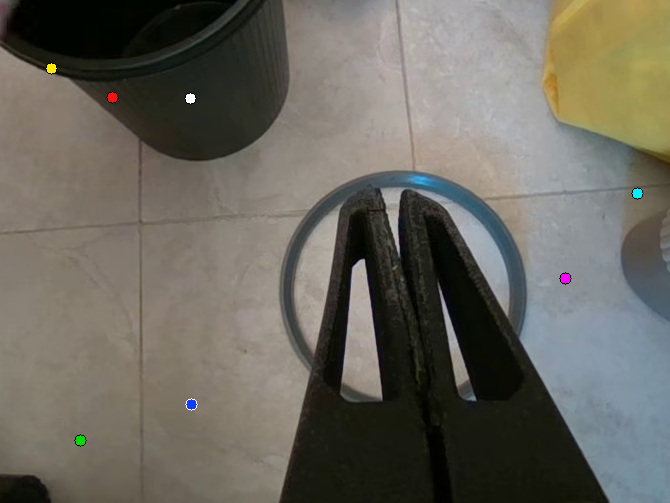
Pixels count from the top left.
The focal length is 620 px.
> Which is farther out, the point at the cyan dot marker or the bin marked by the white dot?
the point at the cyan dot marker
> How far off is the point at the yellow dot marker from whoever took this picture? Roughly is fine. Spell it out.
forty-three centimetres
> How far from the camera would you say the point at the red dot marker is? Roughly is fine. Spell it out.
forty-nine centimetres
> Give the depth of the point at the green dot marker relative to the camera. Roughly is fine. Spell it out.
sixty-four centimetres
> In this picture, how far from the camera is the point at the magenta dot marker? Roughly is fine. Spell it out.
sixty-five centimetres
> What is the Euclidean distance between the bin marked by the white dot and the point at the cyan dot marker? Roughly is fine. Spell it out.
forty-eight centimetres
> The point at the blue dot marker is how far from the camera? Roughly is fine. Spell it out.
sixty-four centimetres
